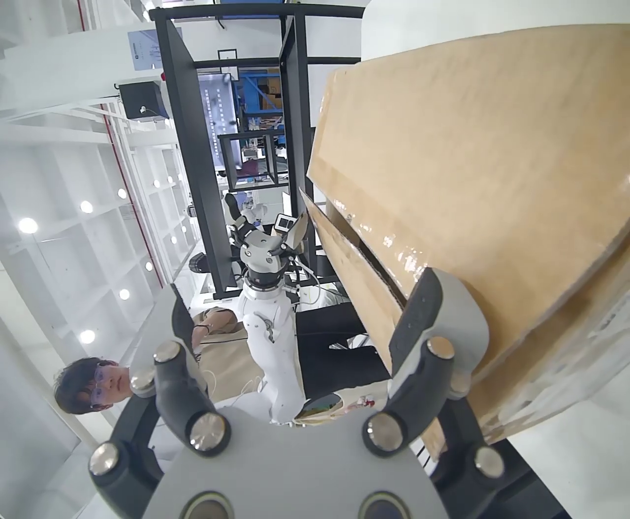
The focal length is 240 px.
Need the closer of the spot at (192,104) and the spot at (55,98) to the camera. the spot at (192,104)
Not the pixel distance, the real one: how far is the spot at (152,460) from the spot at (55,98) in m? ~4.701 m
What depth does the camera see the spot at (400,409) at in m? ~0.062 m
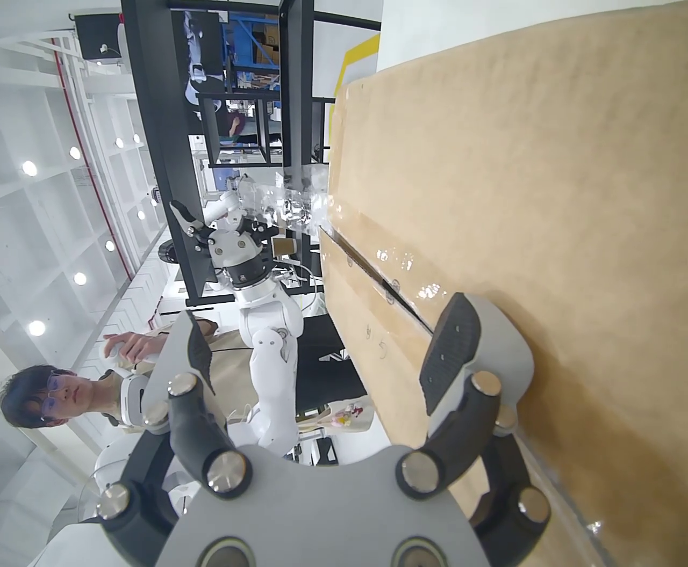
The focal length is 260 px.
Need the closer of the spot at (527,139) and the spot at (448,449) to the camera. the spot at (448,449)
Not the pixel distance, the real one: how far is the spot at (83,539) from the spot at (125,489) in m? ~0.464 m
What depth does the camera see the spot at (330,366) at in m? ~0.803 m
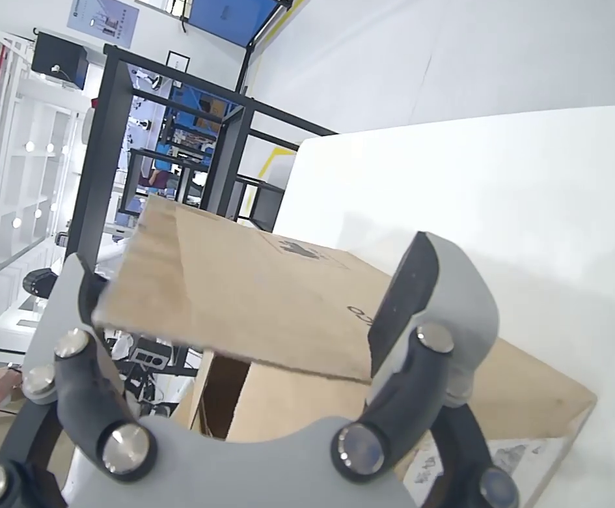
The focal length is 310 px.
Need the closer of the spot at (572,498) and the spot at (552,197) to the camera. the spot at (572,498)
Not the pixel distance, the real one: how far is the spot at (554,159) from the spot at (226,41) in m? ~3.912 m
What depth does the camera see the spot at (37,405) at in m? ~0.071 m
